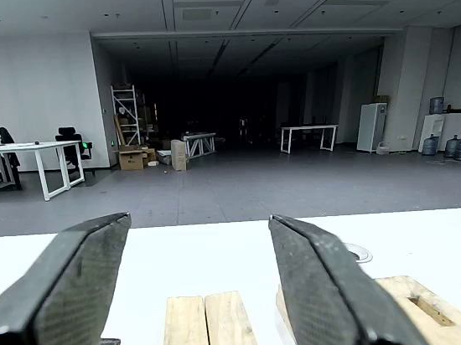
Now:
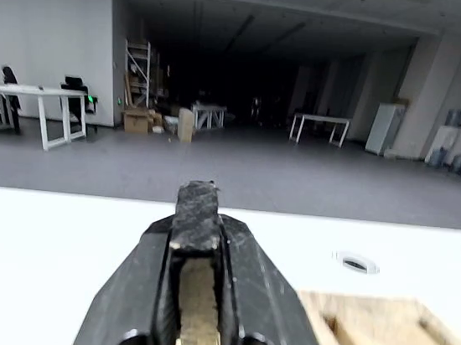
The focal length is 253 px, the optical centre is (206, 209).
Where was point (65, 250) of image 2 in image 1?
hidden
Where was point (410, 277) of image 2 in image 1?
[404, 258]
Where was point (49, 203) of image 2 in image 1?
[46, 243]
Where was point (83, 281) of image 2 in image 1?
hidden
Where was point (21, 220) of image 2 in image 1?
[20, 262]
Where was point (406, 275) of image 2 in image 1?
[400, 257]
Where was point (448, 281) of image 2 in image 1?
[444, 256]
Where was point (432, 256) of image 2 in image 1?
[425, 235]
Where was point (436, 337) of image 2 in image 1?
[430, 308]
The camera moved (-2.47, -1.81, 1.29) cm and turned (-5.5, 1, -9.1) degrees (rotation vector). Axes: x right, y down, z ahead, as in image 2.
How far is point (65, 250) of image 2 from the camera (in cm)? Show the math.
Same point in image 1: hidden, so can't triangulate
Depth by eye ~ 31.5 cm
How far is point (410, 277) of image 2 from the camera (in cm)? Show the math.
Same point in image 1: (404, 258)
Lens distortion: small
With the camera's turn undone = (404, 258) rotated by (5.5, -1, 9.1) degrees = (385, 262)
Parallax in x = 385 - 410 = -25 px
Pixels from centre = 385 - 206 = 179 px
Depth = (focal length * move right - pixels from centre * move ahead) / parallax = (253 * (-2.47) - 179 * 1.29) / (-25) = (-624.91 - 230.91) / (-25) = -855.82 / (-25) = 34.2 cm
